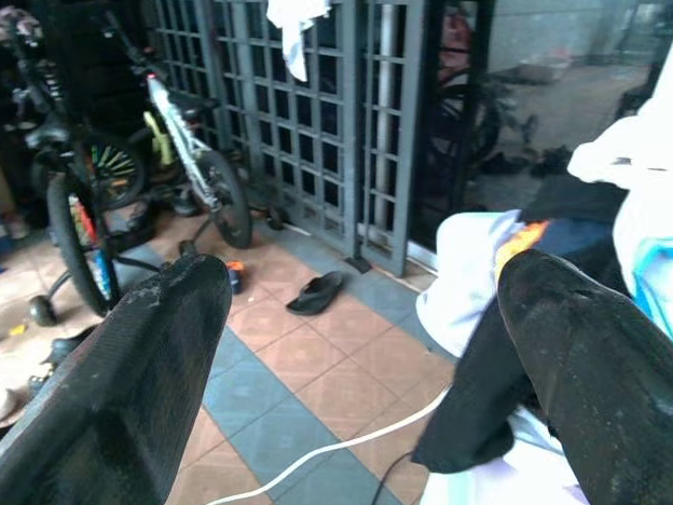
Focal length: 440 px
**Distance of the spot at (635, 350) from the lens?**
0.06 m

**How much is the distance from the spot at (339, 243) to the spot at (9, 353)?**
0.99 m

**Guess how far the spot at (296, 282) is from the lens.**
1.40 m

**depth from camera for the spot at (9, 353)**
1.20 m

